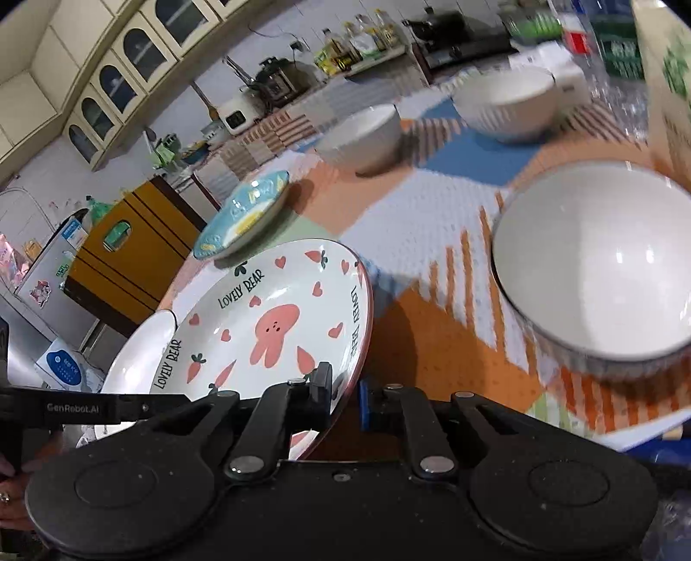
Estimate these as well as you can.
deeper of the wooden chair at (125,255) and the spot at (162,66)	the spot at (162,66)
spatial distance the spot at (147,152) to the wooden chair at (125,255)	201.5 cm
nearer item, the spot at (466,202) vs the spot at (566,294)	the spot at (566,294)
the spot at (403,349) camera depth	20.4 cm
